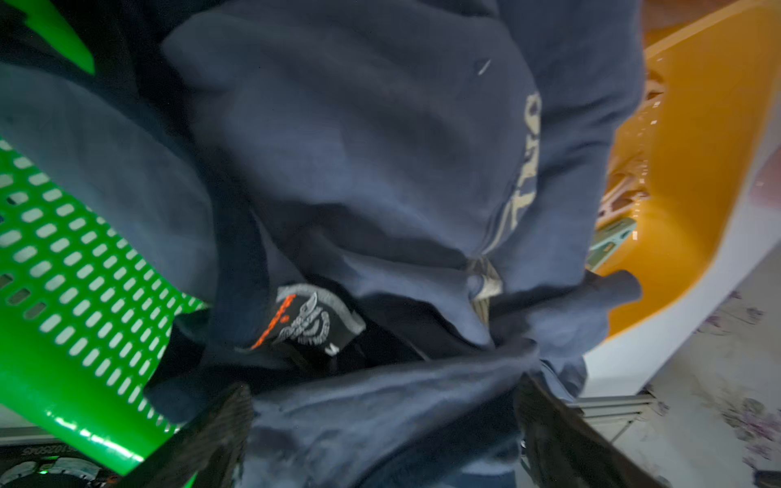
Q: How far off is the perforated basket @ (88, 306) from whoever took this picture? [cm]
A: 12.8 cm.
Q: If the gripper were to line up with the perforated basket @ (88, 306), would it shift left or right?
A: Left.
